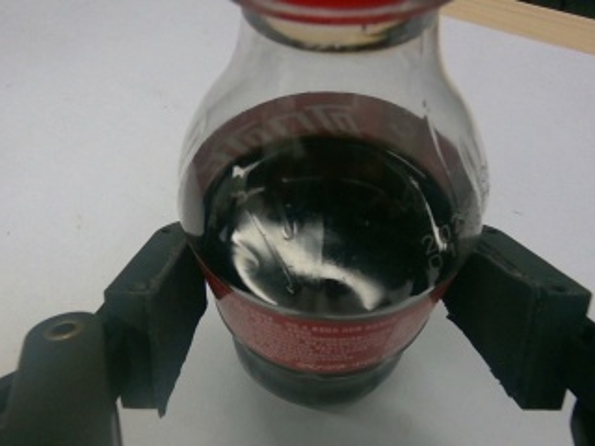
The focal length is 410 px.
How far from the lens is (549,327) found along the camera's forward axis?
0.072 m

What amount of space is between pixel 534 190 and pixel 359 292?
181 mm

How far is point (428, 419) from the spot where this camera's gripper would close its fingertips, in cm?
8.4

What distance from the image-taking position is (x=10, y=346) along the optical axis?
16.4 centimetres

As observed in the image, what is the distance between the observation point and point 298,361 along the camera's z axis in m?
0.084

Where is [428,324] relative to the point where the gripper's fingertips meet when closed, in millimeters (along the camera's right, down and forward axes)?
(48, 35, 56)

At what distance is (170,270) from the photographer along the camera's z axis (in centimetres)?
7.7

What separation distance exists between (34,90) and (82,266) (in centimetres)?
15.9

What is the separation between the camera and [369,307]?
0.070 m

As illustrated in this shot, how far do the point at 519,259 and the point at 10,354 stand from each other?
187mm

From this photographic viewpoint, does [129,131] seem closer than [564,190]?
No

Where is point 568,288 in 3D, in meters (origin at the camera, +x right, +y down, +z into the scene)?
(0.047, 0.011, 0.071)

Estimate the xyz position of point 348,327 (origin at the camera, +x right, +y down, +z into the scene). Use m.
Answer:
(0.009, 0.019, 0.072)

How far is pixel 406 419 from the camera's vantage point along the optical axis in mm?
147

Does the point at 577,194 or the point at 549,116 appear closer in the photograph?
the point at 577,194

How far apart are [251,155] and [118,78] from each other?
248 millimetres

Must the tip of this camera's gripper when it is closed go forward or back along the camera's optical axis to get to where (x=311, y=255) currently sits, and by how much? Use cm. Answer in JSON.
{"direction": "back", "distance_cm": 4.3}

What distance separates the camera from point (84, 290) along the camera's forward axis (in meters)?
0.178

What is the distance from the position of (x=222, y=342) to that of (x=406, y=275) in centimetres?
11.2

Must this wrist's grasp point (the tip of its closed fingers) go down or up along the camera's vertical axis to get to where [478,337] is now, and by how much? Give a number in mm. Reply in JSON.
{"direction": "down", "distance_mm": 19}

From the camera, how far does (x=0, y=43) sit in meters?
0.304

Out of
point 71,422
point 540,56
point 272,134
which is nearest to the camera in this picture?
point 71,422

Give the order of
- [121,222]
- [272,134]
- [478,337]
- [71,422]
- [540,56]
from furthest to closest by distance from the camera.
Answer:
1. [540,56]
2. [121,222]
3. [478,337]
4. [272,134]
5. [71,422]

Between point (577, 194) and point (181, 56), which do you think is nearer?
point (577, 194)

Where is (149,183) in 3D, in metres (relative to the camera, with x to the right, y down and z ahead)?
(-0.079, -0.021, 0.215)

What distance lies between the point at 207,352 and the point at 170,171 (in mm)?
104

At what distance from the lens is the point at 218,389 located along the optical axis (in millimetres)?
154
